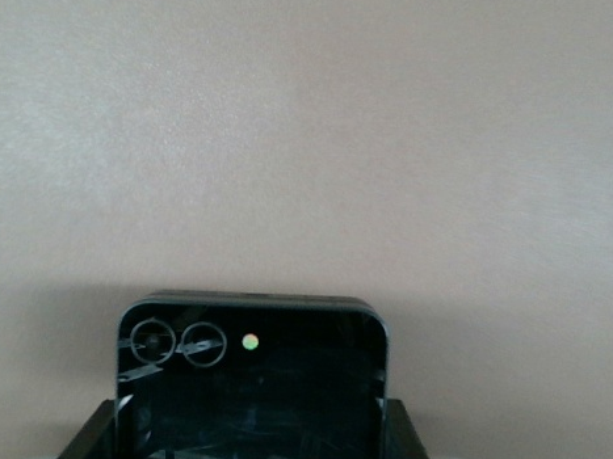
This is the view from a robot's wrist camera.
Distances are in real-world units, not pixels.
Prompt: What is the Euclidean distance between point (194, 439) and point (348, 209)? Answer in a sentence.
Response: The vector from point (194, 439) to point (348, 209) has a length of 9.7 centimeters.

Prompt: Measure how far the small squarish black phone at (252, 425) and point (582, 430) are from each other. Answer in a sentence.
Response: Between the small squarish black phone at (252, 425) and point (582, 430), the distance is 14.7 centimeters.

Prompt: At what distance from the camera does the small squarish black phone at (252, 425) appear? Answer in a sentence.
Response: The small squarish black phone at (252, 425) appears at a camera distance of 12.9 centimeters.

Prompt: Need depth of point (194, 439) from the camera. Answer in a sentence.
Response: Point (194, 439) lies at roughly 12.8 centimeters from the camera.

Prompt: distance from point (457, 11) to point (515, 420)? Answer in a sentence.
Response: Measured in 3D, the distance from point (457, 11) to point (515, 420) is 15.8 centimeters.

Prompt: Tell me the distance from the camera to point (369, 438). Answer in a sentence.
Response: In camera coordinates, point (369, 438) has a depth of 13.2 centimeters.

